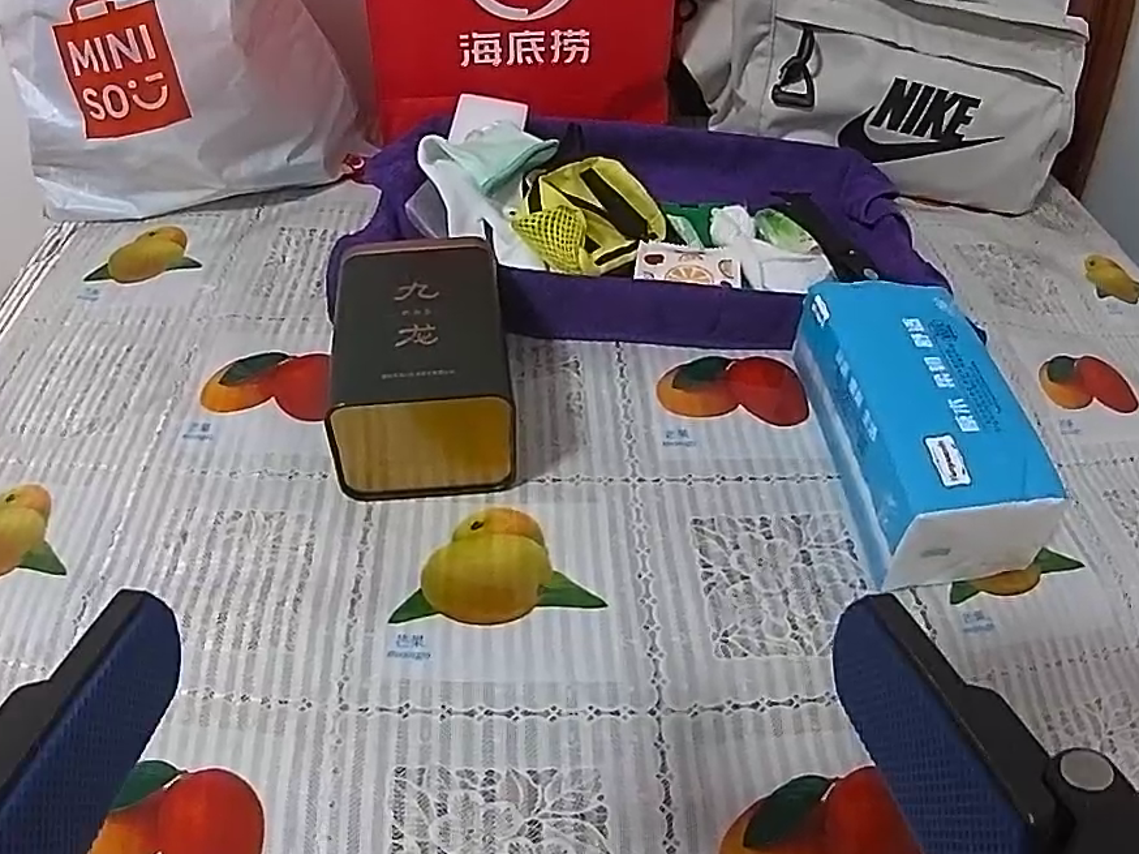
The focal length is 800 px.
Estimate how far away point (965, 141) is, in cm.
53.9
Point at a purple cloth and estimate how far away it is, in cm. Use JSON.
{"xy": [649, 317], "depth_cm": 43.6}
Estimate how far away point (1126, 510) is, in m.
0.341
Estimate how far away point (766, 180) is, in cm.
57.0
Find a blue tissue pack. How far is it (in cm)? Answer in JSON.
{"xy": [924, 419], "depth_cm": 31.8}
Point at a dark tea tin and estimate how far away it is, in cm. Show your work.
Pixel: (416, 352)
Edges: (330, 374), (508, 364)
Size in the image = √((508 − 330)² + (374 − 364)²) = 178 px
Actual size ≈ 7.7 cm
Distance = focal length × actual size / size in the image = 800 × 7.7 / 178 = 34.6 cm
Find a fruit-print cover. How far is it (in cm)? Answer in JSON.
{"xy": [521, 835], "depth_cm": 24.9}
